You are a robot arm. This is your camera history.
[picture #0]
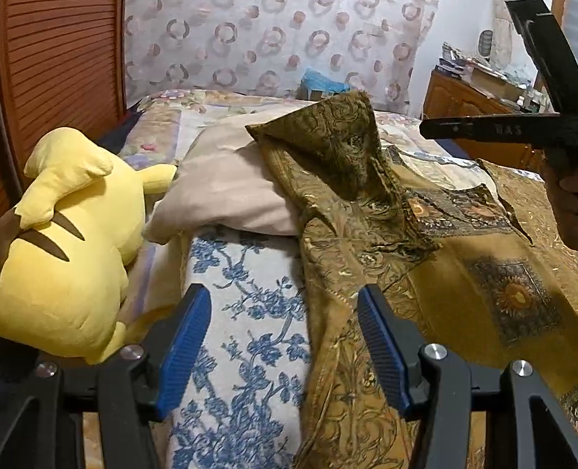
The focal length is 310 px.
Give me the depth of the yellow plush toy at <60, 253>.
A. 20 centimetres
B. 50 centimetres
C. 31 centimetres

C

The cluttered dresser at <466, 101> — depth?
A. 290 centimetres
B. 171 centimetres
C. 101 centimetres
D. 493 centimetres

B

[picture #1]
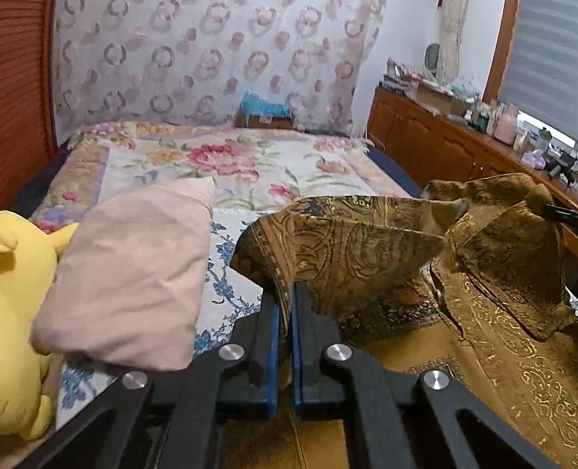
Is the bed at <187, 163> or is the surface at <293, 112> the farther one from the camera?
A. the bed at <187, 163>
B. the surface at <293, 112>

B

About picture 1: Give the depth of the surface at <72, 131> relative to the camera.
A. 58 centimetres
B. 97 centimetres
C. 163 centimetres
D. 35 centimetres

C

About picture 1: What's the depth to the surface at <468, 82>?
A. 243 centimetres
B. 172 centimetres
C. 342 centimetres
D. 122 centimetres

B

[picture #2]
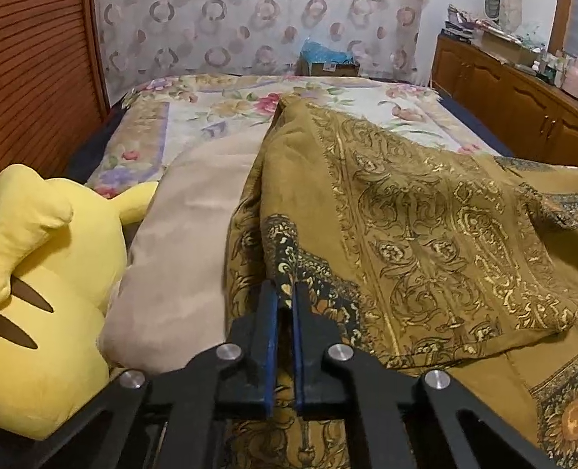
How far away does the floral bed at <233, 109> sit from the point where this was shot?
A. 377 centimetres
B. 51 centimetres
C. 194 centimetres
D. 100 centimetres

D

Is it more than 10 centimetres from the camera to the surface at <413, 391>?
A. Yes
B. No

B

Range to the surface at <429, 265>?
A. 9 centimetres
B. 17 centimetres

B

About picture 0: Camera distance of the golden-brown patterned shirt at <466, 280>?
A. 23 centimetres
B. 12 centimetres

A

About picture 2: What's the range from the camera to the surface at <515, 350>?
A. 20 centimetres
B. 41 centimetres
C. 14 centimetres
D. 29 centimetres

C

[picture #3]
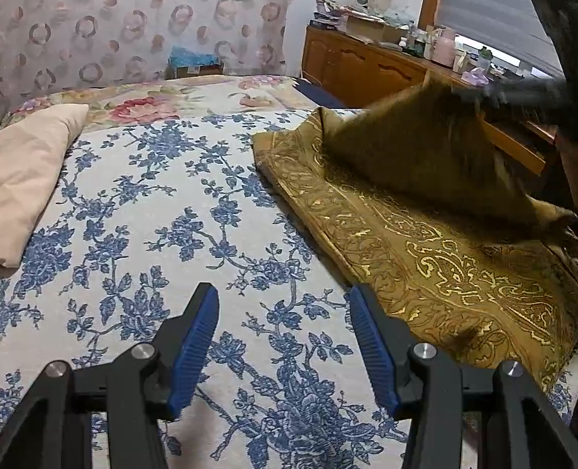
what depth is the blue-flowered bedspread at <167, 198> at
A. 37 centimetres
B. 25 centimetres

B

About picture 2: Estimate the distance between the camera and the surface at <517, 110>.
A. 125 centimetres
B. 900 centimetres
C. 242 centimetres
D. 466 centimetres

A

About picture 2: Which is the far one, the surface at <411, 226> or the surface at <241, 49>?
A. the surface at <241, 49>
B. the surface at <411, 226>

A

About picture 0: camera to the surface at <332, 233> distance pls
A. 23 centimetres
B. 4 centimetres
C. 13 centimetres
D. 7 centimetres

A

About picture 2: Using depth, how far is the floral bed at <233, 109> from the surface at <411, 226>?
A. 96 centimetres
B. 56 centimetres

A

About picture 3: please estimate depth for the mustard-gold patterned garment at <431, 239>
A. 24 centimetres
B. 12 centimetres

A

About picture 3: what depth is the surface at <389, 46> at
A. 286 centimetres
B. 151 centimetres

B

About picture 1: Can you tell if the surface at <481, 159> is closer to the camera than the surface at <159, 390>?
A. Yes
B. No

B

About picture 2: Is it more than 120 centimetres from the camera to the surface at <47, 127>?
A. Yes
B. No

B

